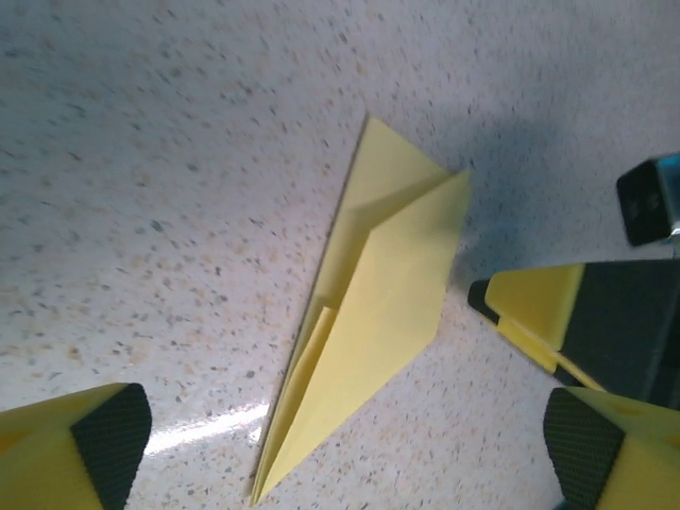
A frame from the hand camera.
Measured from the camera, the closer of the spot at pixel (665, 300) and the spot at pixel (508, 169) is the spot at pixel (665, 300).
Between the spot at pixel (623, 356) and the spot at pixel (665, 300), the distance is 25 millimeters.
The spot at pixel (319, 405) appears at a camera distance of 204 millimeters.
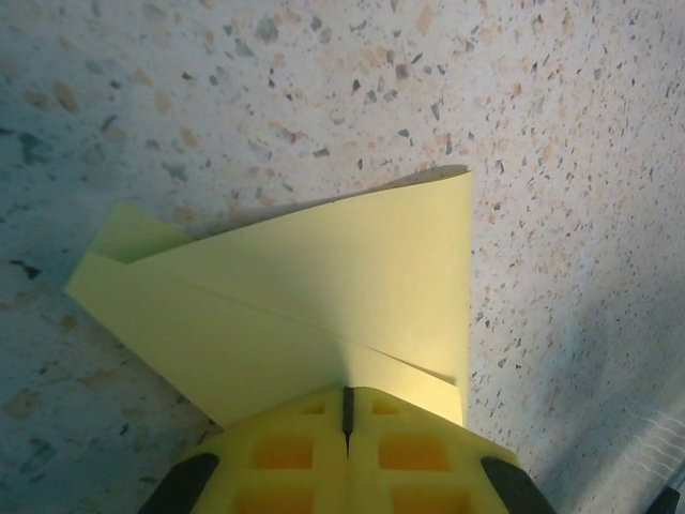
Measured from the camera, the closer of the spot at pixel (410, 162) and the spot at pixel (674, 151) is the spot at pixel (410, 162).
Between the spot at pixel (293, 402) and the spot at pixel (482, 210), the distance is 67 millimeters.
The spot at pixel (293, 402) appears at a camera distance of 82 millimeters.
